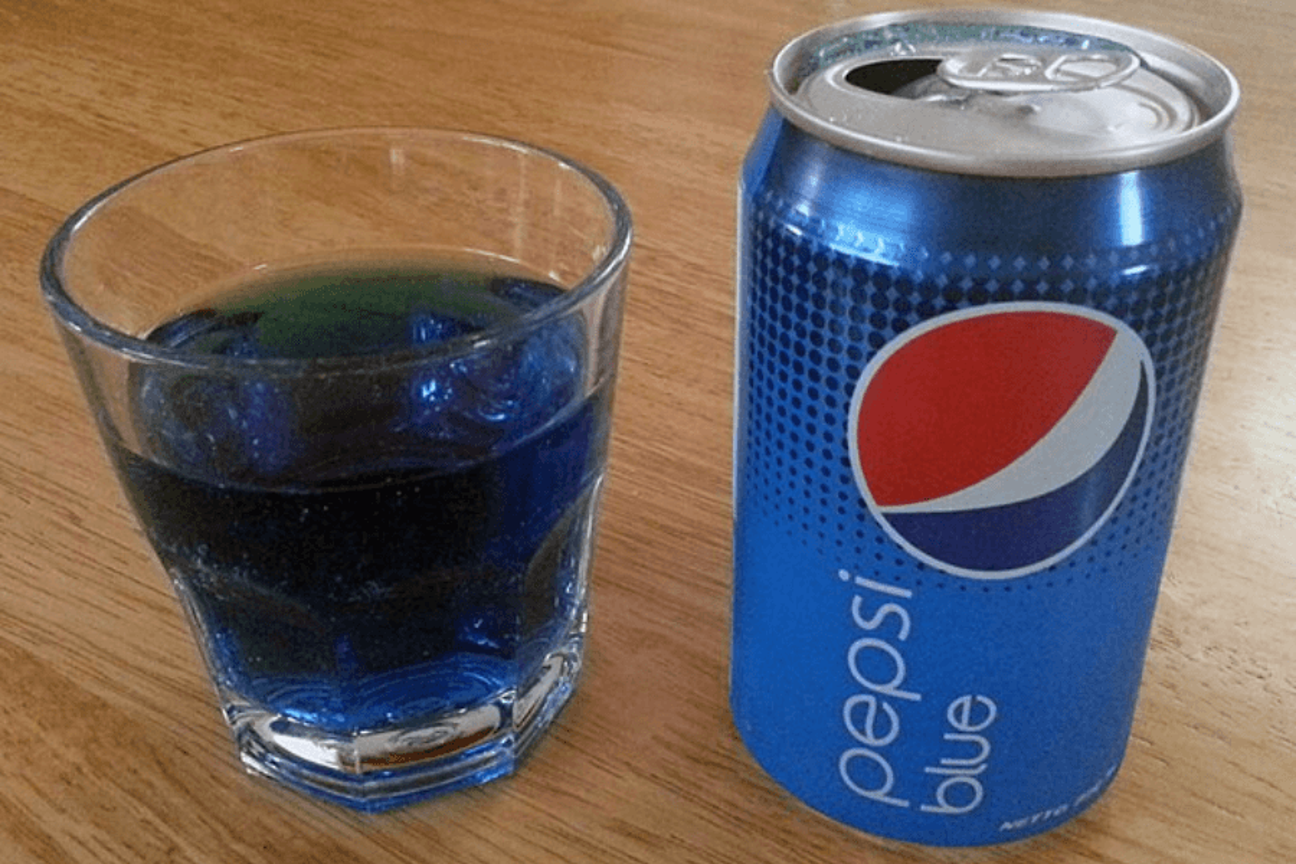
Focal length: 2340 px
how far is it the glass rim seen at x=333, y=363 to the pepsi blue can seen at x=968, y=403 About 3.1 inches.
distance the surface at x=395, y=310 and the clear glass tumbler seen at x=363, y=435 About 1.8 inches.
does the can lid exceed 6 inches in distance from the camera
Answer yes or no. Yes.
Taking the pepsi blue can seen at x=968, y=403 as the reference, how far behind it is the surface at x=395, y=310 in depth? About 2.5 inches.
